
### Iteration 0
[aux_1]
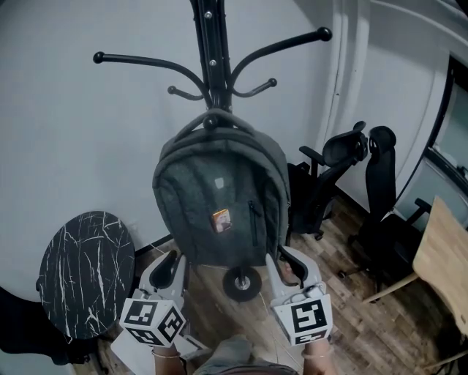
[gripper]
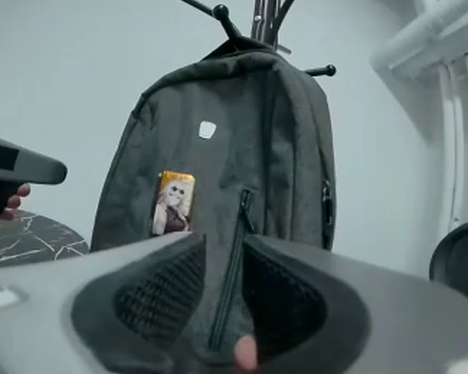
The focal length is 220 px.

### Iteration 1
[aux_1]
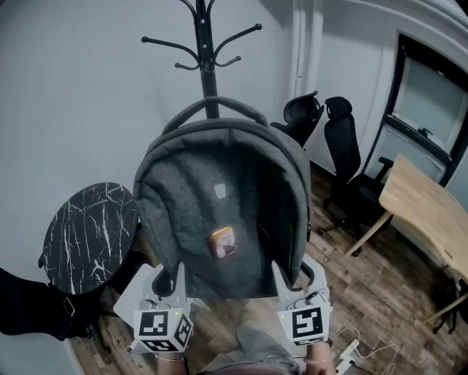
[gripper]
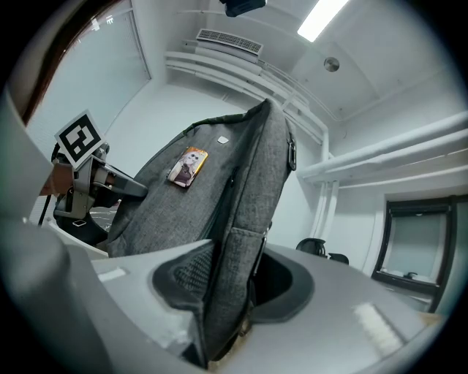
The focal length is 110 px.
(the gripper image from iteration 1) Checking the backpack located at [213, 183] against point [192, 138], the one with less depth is the backpack located at [213, 183].
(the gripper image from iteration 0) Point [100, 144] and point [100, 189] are 226 mm apart.
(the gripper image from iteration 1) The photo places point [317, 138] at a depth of 1573 mm.
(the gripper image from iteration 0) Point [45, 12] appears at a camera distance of 826 mm.
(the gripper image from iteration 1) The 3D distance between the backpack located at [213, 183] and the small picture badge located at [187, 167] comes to 48 mm.
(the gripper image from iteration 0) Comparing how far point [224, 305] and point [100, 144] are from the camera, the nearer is point [224, 305].
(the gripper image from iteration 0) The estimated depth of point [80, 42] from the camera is 896 mm.
